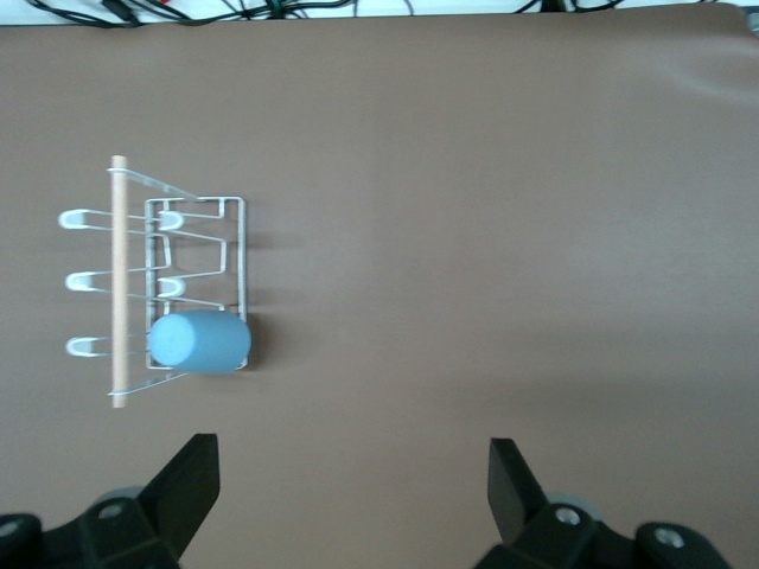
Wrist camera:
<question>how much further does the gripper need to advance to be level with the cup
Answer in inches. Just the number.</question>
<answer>11.9</answer>
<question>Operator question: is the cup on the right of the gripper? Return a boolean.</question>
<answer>false</answer>
